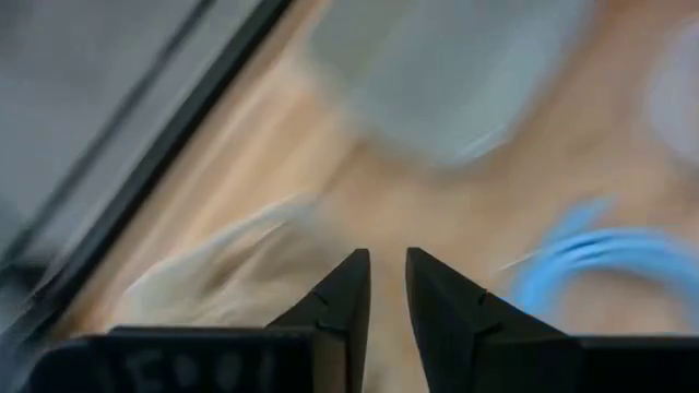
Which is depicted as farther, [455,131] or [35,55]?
[35,55]

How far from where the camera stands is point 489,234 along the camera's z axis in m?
0.255

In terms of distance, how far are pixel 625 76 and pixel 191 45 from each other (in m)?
0.377

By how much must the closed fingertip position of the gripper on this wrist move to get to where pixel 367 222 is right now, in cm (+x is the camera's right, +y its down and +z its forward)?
(0.1, -0.2, 16.5)

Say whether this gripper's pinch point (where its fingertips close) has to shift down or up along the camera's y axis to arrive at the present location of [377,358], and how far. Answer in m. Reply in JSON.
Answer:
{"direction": "down", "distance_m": 0.094}

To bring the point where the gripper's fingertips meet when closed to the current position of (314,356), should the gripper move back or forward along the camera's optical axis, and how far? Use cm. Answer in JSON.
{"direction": "back", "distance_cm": 7.1}

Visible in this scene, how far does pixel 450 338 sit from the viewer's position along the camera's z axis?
0.068 metres

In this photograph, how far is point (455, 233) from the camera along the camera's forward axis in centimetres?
26.0

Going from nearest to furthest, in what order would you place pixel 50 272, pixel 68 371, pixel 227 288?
pixel 68 371, pixel 227 288, pixel 50 272

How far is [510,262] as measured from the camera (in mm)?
248

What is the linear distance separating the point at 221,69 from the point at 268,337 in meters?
0.340

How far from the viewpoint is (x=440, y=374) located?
2.95 inches

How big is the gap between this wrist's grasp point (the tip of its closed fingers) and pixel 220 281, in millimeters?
146

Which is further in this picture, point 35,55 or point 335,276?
point 35,55

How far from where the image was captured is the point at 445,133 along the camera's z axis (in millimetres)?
276

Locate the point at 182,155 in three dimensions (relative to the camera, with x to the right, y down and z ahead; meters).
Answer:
(-0.156, -0.041, 0.323)

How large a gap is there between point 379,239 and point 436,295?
0.643ft

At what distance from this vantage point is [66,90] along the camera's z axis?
36.4 centimetres

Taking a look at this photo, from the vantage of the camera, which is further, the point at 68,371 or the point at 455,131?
the point at 455,131

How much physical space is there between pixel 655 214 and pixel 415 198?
0.527 feet

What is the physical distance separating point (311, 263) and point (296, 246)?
16 mm

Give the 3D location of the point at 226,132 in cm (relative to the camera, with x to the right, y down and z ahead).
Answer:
(-11.4, -6.1, 31.9)

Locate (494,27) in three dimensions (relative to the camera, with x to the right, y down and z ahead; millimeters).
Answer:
(116, -141, 288)

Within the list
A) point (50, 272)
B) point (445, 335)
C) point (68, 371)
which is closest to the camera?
point (68, 371)

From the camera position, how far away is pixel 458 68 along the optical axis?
0.941 ft

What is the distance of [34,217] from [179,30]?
0.227 meters

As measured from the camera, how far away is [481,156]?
0.268 m
